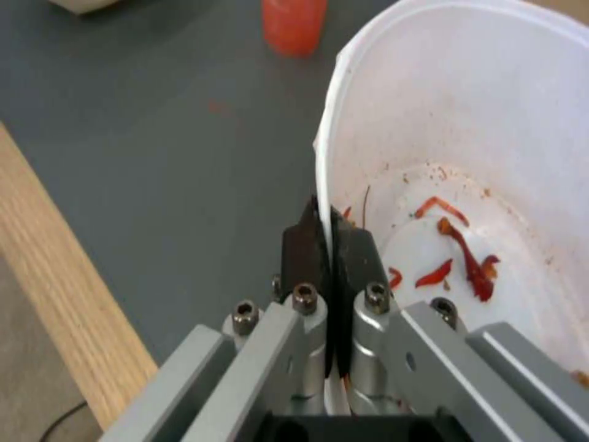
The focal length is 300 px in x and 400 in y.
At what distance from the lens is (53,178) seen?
8.22 inches

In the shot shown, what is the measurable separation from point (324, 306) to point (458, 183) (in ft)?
0.575

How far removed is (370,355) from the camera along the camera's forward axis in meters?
0.089

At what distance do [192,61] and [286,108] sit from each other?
0.088 meters

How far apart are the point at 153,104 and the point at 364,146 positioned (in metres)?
0.168

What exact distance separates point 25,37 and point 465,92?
0.348 meters

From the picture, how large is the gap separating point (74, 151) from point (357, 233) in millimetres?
216

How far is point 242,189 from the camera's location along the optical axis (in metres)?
0.217

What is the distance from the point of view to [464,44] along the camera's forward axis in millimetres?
177

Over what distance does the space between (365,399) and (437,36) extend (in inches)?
6.15

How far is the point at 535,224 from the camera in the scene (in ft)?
0.667

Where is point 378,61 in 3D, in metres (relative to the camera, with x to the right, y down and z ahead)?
(0.046, -0.065, 0.163)

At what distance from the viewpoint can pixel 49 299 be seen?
0.598 feet

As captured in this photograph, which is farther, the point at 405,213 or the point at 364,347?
the point at 405,213

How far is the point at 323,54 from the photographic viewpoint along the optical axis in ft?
0.890

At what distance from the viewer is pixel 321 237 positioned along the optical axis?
0.117 m

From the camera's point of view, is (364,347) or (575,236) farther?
(575,236)

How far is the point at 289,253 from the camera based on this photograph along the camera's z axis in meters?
0.109

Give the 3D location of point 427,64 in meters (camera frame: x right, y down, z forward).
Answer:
(0.080, -0.071, 0.181)

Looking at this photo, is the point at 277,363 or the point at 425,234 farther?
the point at 425,234

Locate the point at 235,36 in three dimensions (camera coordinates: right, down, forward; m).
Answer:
(-0.054, -0.125, 0.271)
